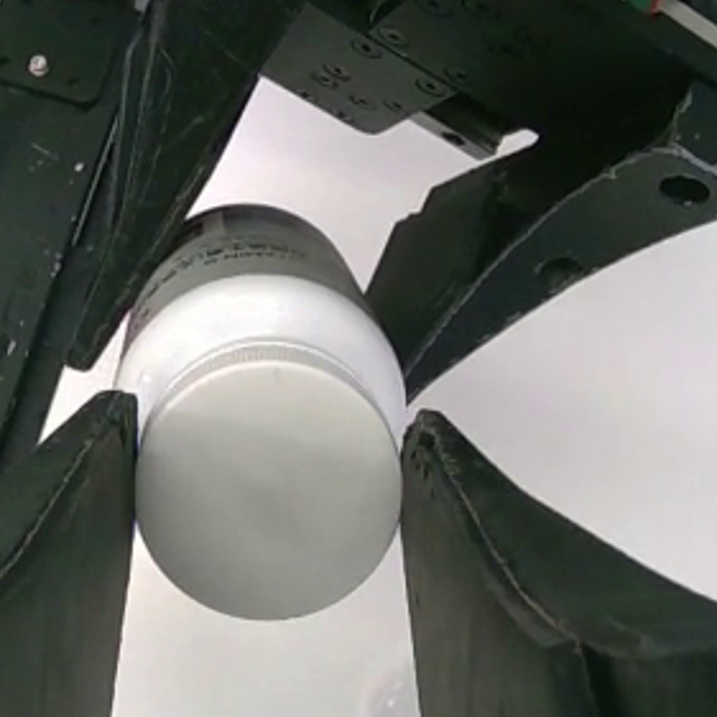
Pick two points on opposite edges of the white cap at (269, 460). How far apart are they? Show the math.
True size ~ 4.1 cm
Endpoints: (269, 345), (269, 618)
Apparent size = 618 - 345 = 273 px
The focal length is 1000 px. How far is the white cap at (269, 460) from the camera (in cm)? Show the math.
Distance from the camera = focal length * true size / apparent size = 1000 * 4.1 / 273 = 15.0 cm
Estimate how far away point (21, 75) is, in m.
0.547
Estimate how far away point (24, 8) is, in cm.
55.7
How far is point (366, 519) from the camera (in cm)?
14.5
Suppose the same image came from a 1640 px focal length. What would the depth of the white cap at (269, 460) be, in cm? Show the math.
Distance from the camera = focal length * true size / apparent size = 1640 * 4.1 / 273 = 24.6 cm
